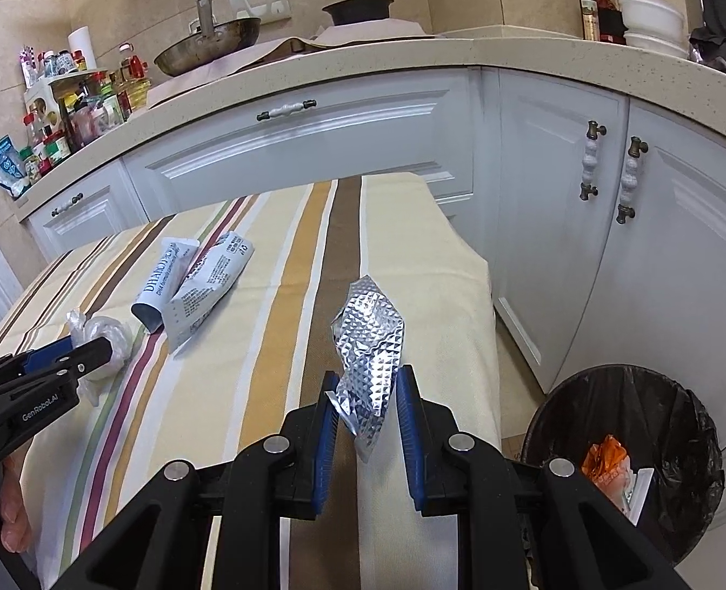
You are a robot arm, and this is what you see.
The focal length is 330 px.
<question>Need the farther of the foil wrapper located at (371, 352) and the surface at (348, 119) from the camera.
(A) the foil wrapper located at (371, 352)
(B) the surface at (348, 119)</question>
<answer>B</answer>
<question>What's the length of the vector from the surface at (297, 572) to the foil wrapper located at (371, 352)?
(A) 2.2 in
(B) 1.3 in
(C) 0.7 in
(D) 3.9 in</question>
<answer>D</answer>
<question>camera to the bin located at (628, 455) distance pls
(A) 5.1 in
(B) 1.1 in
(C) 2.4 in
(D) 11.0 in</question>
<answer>D</answer>
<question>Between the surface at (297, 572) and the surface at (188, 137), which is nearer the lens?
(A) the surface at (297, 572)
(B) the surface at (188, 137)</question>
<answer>A</answer>
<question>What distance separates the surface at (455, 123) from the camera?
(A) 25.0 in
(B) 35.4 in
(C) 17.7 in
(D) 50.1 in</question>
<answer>A</answer>
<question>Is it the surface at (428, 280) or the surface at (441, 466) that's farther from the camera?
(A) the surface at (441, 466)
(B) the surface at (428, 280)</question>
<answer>B</answer>
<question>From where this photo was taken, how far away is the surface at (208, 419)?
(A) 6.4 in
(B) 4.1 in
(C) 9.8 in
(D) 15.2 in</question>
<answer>A</answer>
